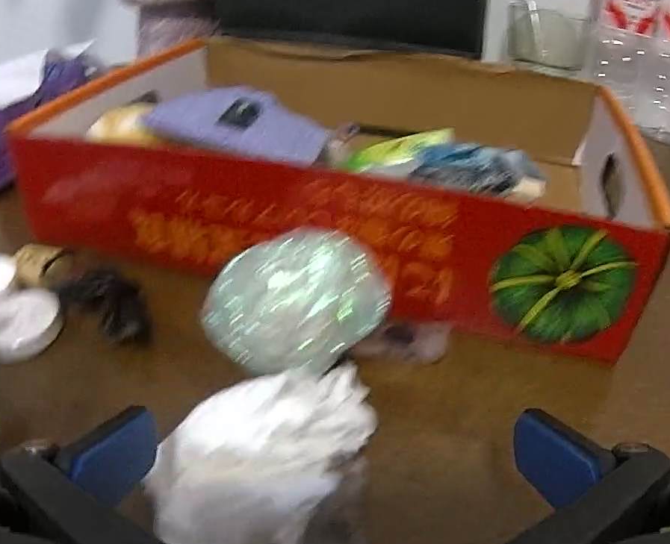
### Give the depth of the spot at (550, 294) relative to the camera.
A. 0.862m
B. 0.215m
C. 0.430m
B

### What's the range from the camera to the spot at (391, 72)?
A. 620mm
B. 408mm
B

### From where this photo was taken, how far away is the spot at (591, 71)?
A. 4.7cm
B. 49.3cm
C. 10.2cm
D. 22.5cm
B

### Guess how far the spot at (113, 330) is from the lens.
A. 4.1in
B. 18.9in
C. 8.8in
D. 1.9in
C

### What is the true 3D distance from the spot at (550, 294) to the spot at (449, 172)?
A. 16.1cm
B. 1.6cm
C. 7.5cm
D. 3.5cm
C

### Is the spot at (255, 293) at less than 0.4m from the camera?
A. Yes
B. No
A

